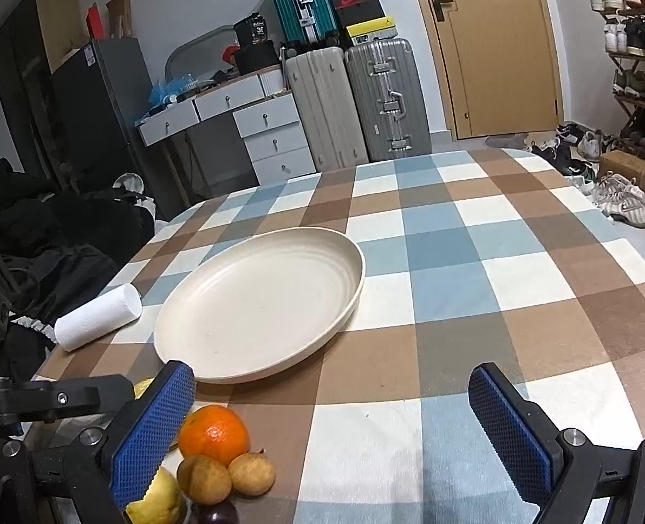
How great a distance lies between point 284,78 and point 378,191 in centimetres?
144.3

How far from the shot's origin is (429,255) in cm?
28.1

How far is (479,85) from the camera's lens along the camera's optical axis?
6.087ft

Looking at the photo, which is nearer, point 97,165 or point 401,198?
point 401,198

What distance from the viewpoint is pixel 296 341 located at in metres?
0.234

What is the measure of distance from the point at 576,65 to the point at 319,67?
180.7 cm

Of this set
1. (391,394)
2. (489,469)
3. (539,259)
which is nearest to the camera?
(489,469)

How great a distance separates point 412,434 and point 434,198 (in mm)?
288

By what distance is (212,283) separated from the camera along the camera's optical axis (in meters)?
0.326

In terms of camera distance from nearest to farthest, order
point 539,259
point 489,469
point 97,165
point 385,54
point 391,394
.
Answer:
1. point 489,469
2. point 391,394
3. point 539,259
4. point 385,54
5. point 97,165

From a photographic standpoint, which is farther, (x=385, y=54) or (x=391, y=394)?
(x=385, y=54)

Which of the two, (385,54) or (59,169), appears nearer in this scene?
(385,54)

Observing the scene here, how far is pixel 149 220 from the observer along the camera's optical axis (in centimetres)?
82.2

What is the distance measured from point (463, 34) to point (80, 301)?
2416 mm

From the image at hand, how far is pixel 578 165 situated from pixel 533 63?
1226mm

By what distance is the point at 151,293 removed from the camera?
0.372m

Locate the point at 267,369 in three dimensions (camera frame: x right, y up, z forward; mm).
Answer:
(-34, -66, 196)

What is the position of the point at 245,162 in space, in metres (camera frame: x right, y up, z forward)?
(-0.512, 0.666, 2.107)

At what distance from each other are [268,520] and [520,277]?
0.235 metres

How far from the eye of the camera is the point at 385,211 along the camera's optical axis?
37.3 centimetres

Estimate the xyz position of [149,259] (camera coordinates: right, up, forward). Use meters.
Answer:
(-0.276, 0.007, 0.478)

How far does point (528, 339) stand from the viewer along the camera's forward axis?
17.6 cm

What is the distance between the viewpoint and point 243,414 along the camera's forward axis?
0.634ft
